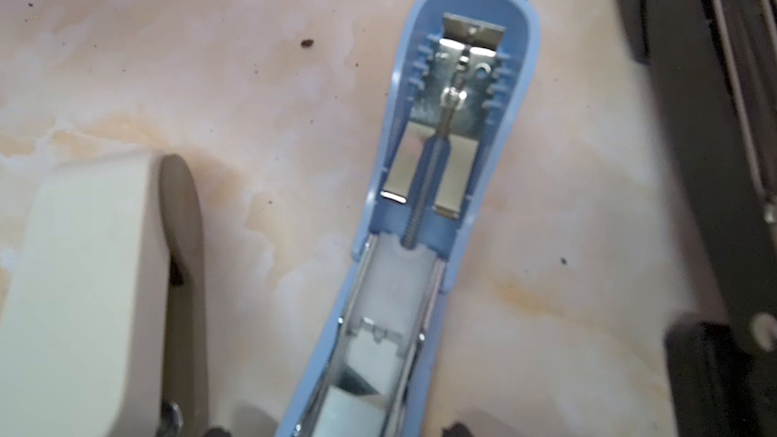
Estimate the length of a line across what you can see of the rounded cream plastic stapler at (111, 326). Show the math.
True size ≈ 4.0 cm
Endpoints: (5, 302), (205, 348)
Size in pixels = √((205 - 5)² + (348 - 302)²) = 205 px
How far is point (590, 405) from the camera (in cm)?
10.2
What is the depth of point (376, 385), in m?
0.102
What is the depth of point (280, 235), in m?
0.121
